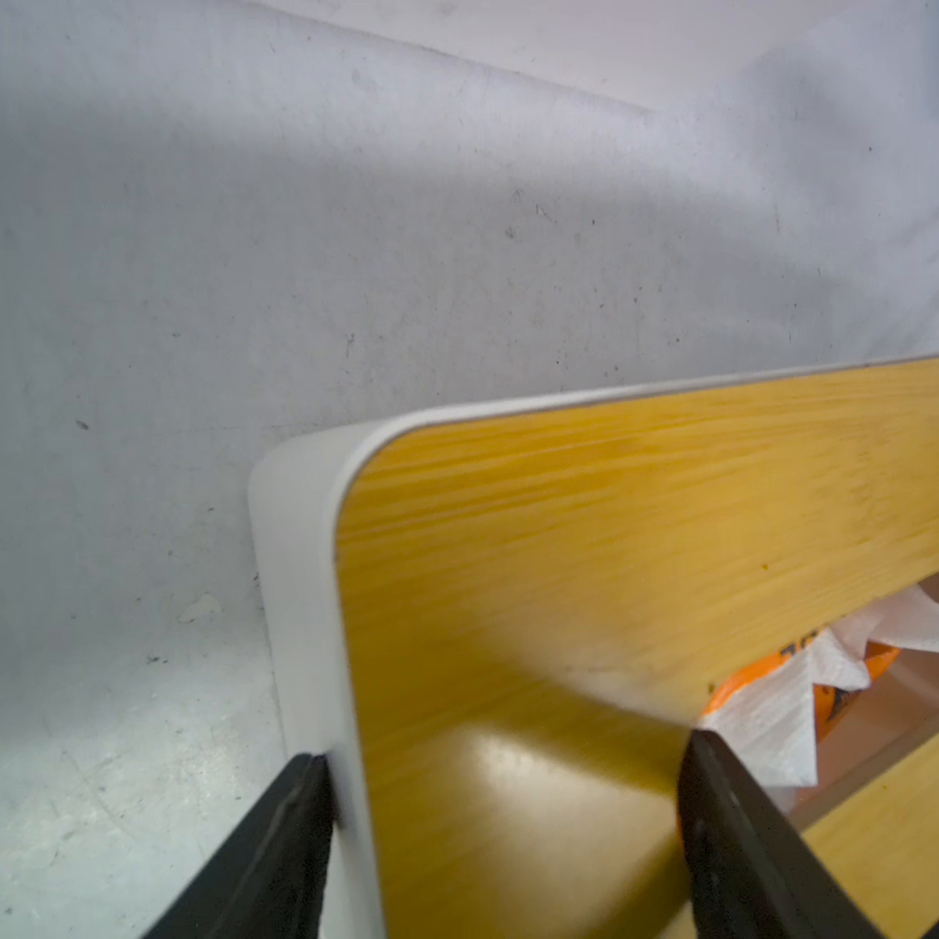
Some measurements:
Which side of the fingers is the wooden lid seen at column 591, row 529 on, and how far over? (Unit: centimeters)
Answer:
right 1.7 cm
